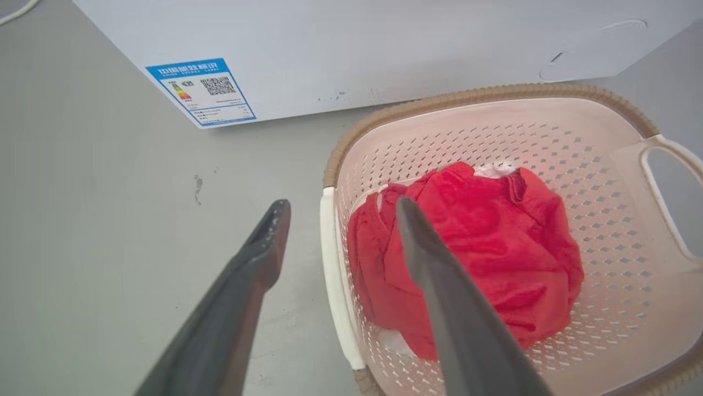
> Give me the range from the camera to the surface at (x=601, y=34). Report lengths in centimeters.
30 cm
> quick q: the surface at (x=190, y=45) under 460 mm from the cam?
yes
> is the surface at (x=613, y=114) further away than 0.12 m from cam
yes
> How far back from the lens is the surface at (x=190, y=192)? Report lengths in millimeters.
408 mm
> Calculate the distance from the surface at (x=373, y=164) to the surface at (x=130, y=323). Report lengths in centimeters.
39 cm
